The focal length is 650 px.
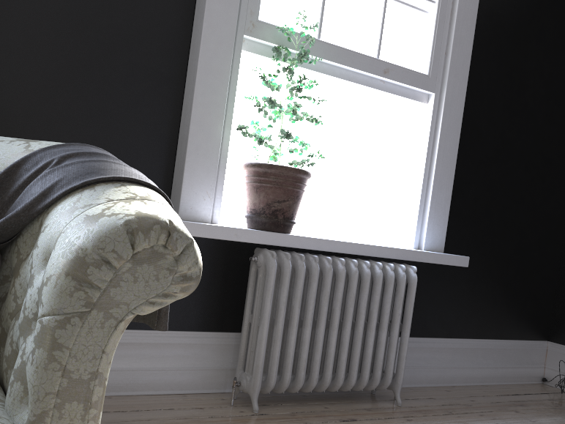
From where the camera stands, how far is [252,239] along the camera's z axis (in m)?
3.28

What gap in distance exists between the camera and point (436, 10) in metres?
4.07

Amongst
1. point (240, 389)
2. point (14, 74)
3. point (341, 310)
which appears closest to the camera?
point (14, 74)

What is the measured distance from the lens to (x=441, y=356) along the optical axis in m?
4.39

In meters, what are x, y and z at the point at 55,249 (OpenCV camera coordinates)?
(-0.56, 0.09, 1.62)

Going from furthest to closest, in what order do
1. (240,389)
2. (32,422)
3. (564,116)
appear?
(564,116) > (240,389) > (32,422)

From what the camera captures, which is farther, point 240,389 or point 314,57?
point 314,57

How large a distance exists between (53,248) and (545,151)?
4123 millimetres

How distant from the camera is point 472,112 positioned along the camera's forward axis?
4429mm

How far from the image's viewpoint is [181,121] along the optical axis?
335cm

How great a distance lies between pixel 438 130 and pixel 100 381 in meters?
3.09

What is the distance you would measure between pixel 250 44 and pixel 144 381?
6.03ft

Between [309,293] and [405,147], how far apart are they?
1506 millimetres

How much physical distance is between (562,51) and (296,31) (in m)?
2.41

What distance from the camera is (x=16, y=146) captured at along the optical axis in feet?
7.13

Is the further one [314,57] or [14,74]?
[314,57]

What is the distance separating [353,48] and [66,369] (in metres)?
2.80

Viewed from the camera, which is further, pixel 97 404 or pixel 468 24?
pixel 468 24

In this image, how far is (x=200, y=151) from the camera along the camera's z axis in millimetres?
3276

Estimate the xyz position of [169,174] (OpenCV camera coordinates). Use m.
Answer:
(-0.58, -0.19, 3.35)

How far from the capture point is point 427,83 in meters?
4.06

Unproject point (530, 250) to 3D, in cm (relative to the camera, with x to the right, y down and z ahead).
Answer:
(187, 29, 483)

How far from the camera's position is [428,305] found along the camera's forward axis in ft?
14.2
